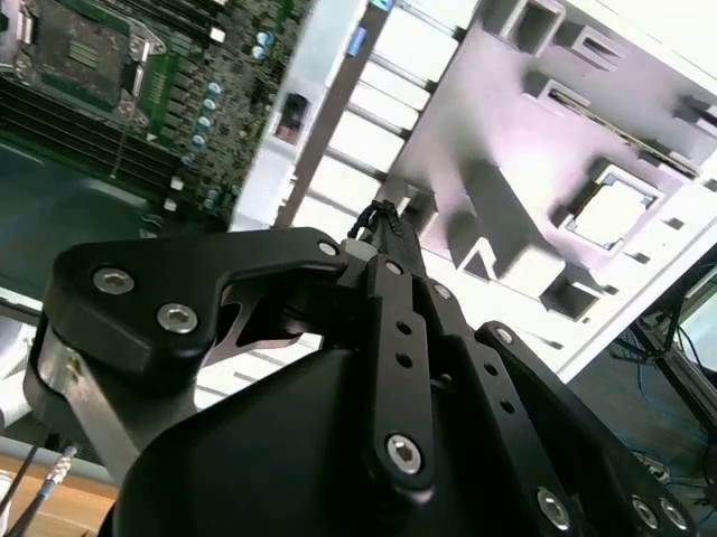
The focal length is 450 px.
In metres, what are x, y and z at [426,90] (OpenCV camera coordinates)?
(0.052, -0.131, 0.332)

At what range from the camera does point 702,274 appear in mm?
1123

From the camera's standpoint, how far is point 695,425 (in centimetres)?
172.6

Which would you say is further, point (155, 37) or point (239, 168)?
point (239, 168)

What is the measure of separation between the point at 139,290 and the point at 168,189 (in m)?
0.305

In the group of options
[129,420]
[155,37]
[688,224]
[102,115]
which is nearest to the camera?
[129,420]

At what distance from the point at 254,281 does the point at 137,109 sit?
29.3 cm

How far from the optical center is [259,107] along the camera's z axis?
12.71 inches

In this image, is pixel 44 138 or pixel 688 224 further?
pixel 688 224

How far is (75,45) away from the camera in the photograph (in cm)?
30.3

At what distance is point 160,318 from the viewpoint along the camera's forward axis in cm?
7.4

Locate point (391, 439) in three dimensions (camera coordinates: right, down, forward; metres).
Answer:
(0.005, 0.027, 0.068)

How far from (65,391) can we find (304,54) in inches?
5.44

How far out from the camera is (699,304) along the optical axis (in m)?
1.263

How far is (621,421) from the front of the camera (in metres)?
1.720

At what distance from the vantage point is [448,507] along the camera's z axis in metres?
0.068

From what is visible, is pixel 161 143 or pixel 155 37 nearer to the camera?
pixel 155 37

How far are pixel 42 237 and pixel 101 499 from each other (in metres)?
0.766

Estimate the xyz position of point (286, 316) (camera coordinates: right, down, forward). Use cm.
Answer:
(-1.8, 1.3, 11.2)

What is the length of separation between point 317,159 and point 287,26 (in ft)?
0.309

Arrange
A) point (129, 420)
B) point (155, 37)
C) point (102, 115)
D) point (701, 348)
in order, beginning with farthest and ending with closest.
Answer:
point (701, 348) > point (102, 115) > point (155, 37) > point (129, 420)

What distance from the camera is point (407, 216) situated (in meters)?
0.366

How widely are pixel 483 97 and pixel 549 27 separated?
0.222 feet
